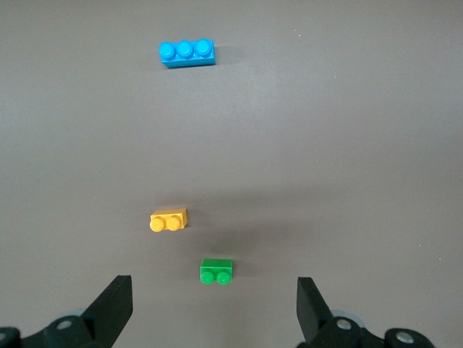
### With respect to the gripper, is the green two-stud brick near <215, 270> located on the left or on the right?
left

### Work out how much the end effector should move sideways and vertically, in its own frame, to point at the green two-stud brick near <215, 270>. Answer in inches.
left: 1.0 in, down: 6.0 in

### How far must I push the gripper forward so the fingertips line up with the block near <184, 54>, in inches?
~13.5 in

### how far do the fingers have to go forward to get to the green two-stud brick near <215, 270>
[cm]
~37.5 cm

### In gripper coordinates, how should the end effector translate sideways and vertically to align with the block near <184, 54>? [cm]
left: 7.6 cm, up: 24.6 cm

